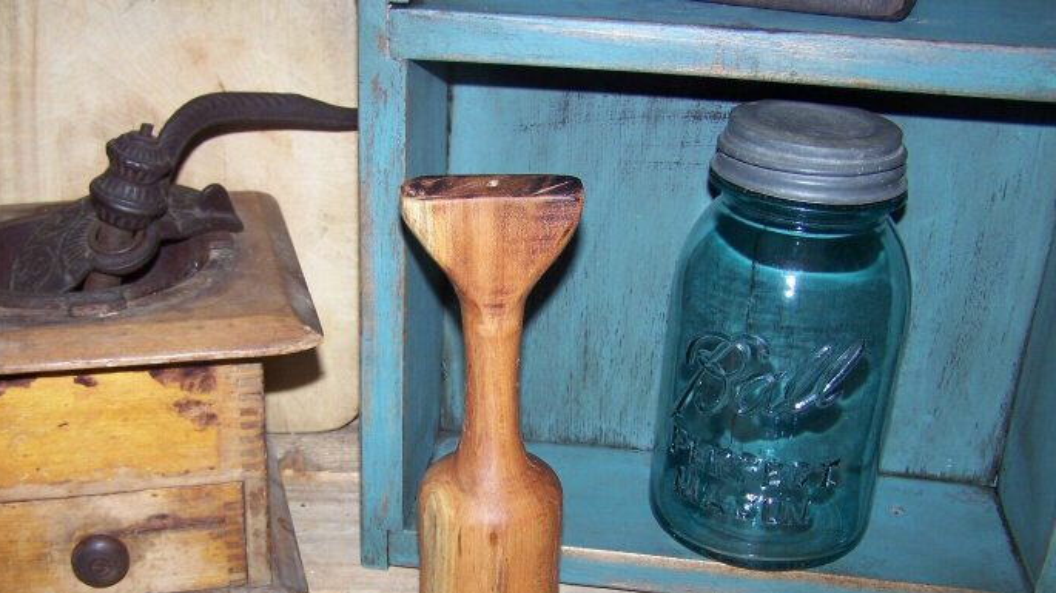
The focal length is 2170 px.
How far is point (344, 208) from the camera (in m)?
0.95
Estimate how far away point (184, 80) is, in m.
0.93
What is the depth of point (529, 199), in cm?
74.7
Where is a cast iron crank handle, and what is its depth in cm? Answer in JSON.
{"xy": [165, 150], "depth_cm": 83.9}
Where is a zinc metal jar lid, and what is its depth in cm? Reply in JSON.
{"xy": [813, 153], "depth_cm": 78.5}
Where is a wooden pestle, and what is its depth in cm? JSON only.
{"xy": [489, 462], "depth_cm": 79.2}
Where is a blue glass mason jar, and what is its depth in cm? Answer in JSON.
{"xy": [785, 341], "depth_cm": 88.3}
